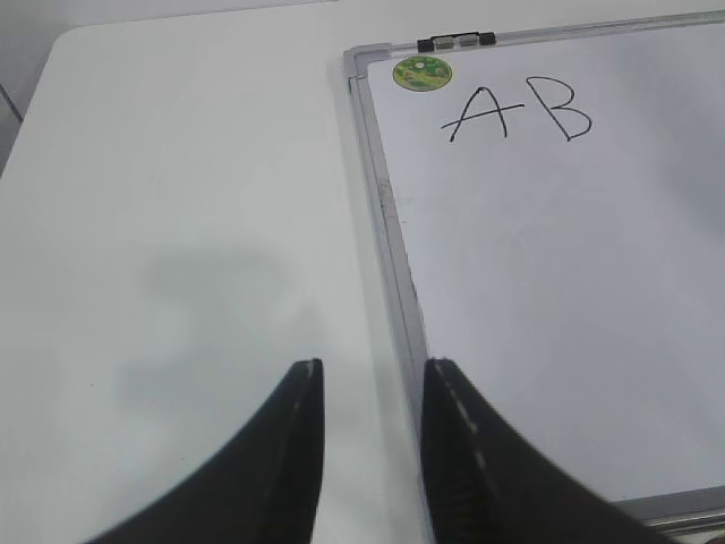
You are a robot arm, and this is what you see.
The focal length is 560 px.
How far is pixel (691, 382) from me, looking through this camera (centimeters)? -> Around 37.7 cm
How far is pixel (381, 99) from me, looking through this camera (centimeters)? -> Around 58.0 cm
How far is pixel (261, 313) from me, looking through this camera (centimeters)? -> Around 42.2 cm
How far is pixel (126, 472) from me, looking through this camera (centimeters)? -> Around 35.0 cm
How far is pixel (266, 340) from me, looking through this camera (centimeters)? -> Around 40.7 cm
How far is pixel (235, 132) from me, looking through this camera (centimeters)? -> Around 55.6 cm
